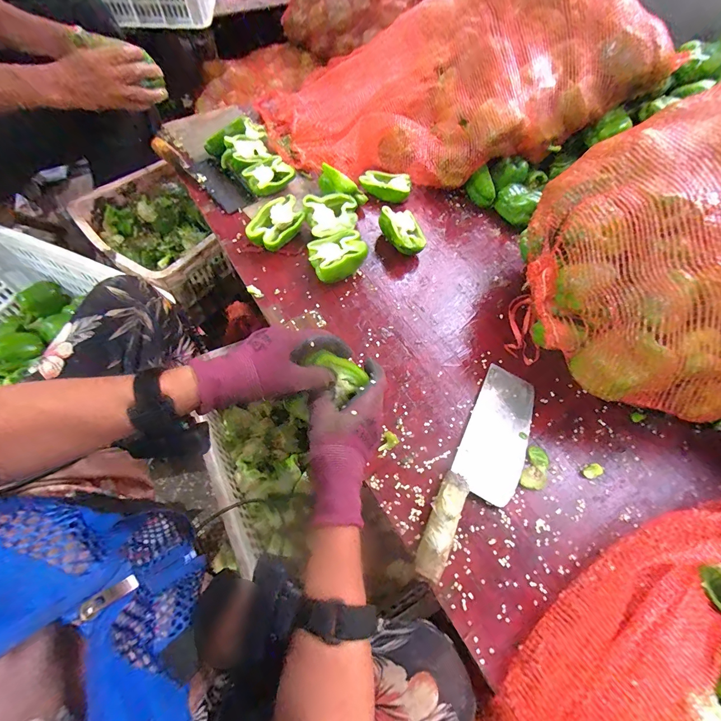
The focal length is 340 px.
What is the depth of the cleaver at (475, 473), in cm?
46.6
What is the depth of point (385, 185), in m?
0.730
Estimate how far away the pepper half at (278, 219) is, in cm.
65.5
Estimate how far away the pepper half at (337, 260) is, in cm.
61.0
